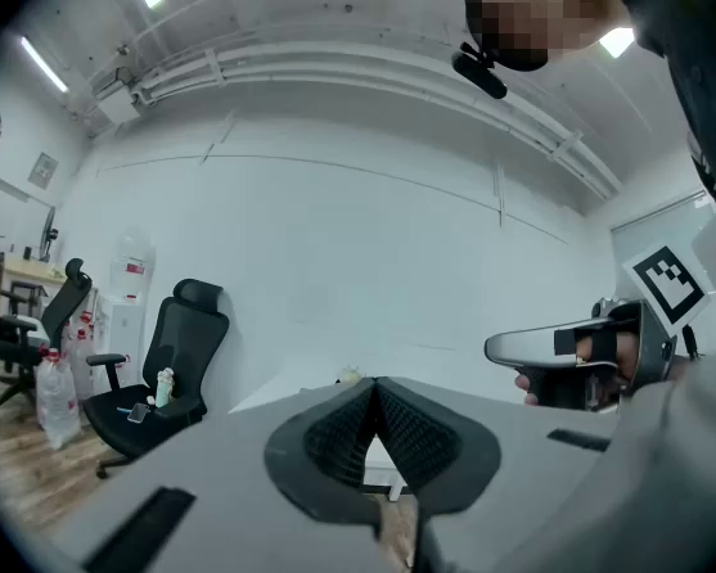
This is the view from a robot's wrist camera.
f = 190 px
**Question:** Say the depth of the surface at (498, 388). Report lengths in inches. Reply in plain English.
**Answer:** 42.3 inches.

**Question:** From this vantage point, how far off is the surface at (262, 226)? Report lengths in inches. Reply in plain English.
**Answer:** It's about 46.6 inches away.

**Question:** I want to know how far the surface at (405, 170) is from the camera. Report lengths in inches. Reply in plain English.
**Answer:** I'd estimate 51.0 inches.

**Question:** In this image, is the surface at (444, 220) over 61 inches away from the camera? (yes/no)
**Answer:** no

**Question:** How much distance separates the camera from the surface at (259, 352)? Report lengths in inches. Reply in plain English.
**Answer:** Close to 42.1 inches.

